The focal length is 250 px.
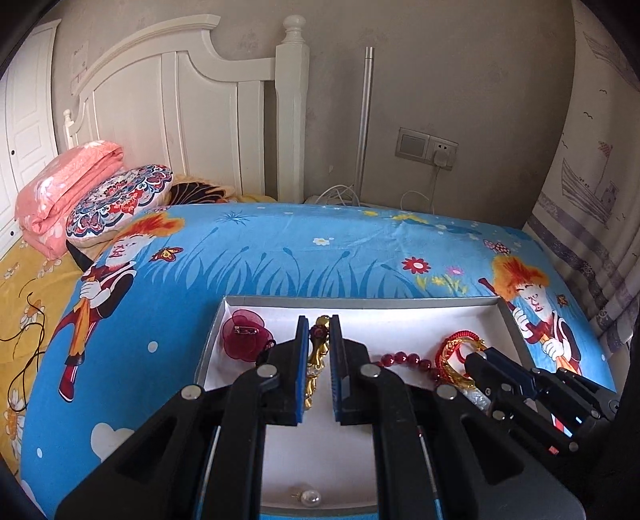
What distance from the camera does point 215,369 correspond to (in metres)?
0.171

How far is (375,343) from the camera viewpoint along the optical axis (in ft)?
0.677

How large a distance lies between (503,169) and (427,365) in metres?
0.696

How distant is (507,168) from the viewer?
21.39 inches

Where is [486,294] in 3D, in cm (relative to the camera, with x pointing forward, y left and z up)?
(26.6, -21.8, -4.1)

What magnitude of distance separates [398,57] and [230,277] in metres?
0.660

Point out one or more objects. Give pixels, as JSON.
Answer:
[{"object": "gold bangle", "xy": [316, 360]}]

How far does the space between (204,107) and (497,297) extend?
33.61 inches

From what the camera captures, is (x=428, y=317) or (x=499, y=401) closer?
(x=499, y=401)

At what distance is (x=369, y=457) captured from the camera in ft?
0.444

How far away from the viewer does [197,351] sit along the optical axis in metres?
0.196

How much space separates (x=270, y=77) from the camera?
1.674 ft

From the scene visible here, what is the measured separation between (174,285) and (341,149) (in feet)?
1.926

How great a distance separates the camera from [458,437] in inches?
1.70

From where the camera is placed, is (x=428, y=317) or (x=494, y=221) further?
(x=494, y=221)

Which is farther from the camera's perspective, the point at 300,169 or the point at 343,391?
the point at 300,169

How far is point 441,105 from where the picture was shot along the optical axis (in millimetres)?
506

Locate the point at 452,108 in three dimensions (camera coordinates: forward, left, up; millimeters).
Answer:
(500, -361, 421)
